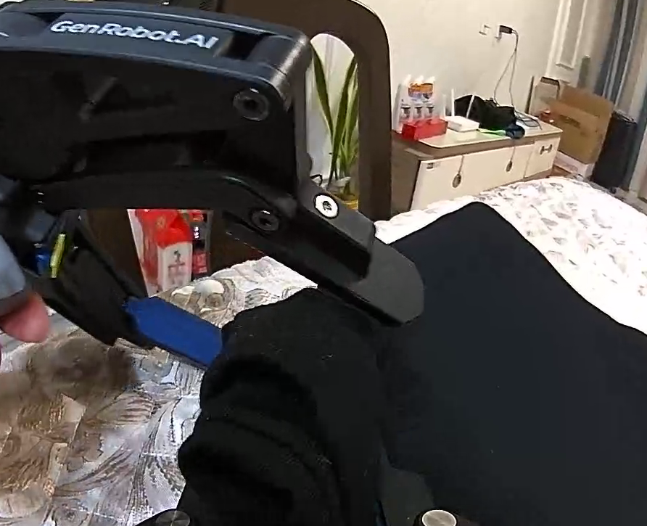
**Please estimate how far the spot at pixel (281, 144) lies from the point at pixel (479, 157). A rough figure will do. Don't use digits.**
One hundred seventy-three centimetres

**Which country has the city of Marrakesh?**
Morocco

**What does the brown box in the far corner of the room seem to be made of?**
It seems to be made of cardboard.

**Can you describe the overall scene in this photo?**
A black gripper is holding dark fabric above a bed with a patterned cover in a bedroom. In the background there is a low cabinet with assorted items on top, a cardboard box and a green plant with long leaves.

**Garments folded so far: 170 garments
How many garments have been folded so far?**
170 garments

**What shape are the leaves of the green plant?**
Long, narrow and pointed

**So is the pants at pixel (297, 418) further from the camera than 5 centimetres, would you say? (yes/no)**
Yes

